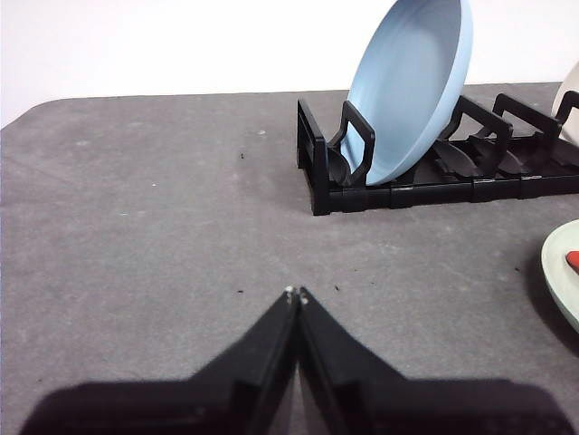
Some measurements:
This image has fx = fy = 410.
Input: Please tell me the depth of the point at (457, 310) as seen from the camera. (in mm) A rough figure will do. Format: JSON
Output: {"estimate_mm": 290}
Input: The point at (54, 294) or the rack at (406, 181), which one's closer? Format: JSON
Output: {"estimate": "point at (54, 294)"}
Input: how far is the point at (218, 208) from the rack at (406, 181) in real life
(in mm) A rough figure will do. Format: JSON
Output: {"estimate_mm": 186}
